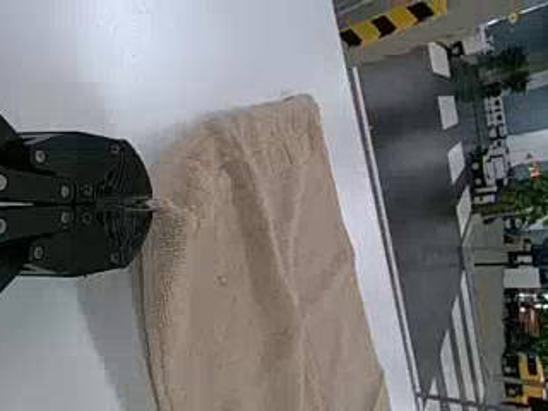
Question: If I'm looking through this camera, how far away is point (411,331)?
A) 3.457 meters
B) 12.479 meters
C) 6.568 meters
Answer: A)

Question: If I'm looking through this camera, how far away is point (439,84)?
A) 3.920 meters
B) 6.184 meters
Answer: B)

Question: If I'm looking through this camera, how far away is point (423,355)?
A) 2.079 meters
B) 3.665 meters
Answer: B)

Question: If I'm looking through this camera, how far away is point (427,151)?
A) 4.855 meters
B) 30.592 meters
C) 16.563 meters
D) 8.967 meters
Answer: A)

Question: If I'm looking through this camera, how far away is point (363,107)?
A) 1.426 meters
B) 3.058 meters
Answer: B)

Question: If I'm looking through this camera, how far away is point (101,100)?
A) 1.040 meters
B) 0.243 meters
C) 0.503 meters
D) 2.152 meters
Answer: B)

